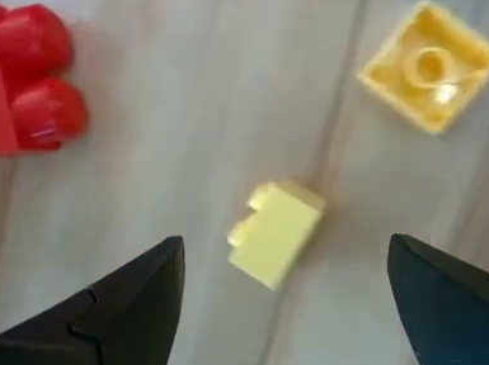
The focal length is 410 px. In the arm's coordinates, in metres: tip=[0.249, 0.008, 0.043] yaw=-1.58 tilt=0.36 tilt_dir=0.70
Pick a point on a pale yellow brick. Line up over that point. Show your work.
Pale yellow brick: at (276, 232)
Where the gripper would land: (304, 228)
Gap right in the image ≈ -0.009 m
Gap up in the image ≈ -0.001 m
Image right, in the arm's axes = (cos(yaw), sin(yaw)) = (cos(-1.58), sin(-1.58)) = (-0.009, -1.000)
Image up, in the arm's axes = (-sin(yaw), cos(yaw)) = (1.000, -0.009)
Move = gap right × image right + gap up × image up = -0.009 × (-0.009, -1.000) + (-0.001) × (1.000, -0.009) = (-0.001, 0.009) m
Target = tip + move = (0.249, 0.008) + (-0.001, 0.009) = (0.248, 0.017) m
Length of the move = √((-0.001)² + 0.009²) = 0.009 m
Lined up to begin with (within 0.02 m)? 0.009 < 0.02, so yes
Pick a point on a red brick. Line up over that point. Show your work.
Red brick: at (13, 76)
Where the gripper would land: (304, 228)
Gap right in the image ≈ -0.121 m
Gap up in the image ≈ 0.059 m
Image right, in the arm's axes = (cos(yaw), sin(yaw)) = (cos(-1.58), sin(-1.58)) = (-0.009, -1.000)
Image up, in the arm's axes = (-sin(yaw), cos(yaw)) = (1.000, -0.009)
Move = gap right × image right + gap up × image up = -0.121 × (-0.009, -1.000) + 0.059 × (1.000, -0.009) = (0.060, 0.120) m
Target = tip + move = (0.249, 0.008) + (0.060, 0.120) = (0.309, 0.128) m
Length of the move = √(0.060² + 0.120²) = 0.134 m
Lined up to begin with (within 0.02 m)? 0.134 ≥ 0.02, so no
